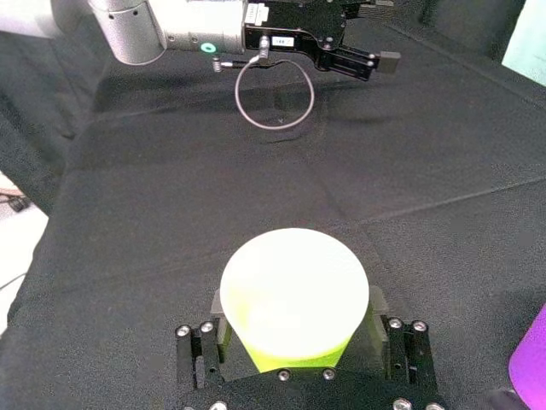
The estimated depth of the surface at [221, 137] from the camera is 385mm.
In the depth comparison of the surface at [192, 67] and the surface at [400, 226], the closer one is the surface at [400, 226].
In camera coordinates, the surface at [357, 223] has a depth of 280mm.
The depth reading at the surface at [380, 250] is 259mm.
